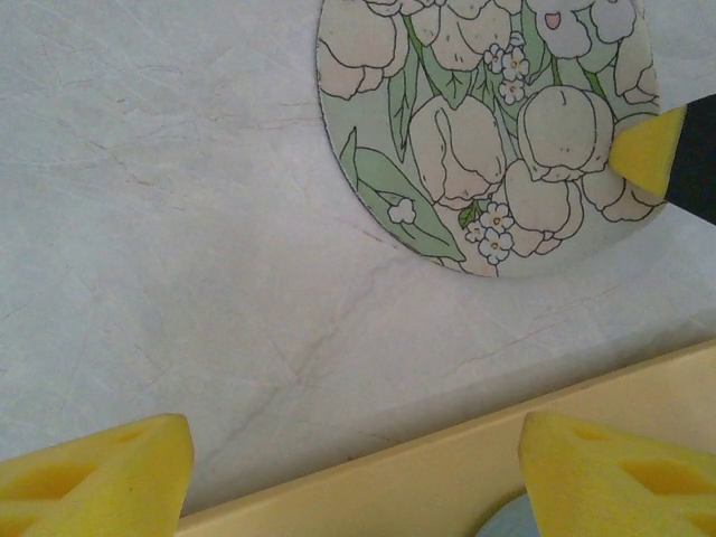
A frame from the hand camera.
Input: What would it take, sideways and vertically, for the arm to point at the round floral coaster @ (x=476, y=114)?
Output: 5.5 cm right and 4.9 cm up.
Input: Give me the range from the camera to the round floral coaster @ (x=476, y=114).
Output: 19.5 cm or so.
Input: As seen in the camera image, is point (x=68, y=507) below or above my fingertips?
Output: In the camera image, point (x=68, y=507) is below the fingertips.
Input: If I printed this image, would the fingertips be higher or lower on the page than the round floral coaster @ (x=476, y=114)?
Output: In the image, the fingertips appear lower than the round floral coaster @ (x=476, y=114).
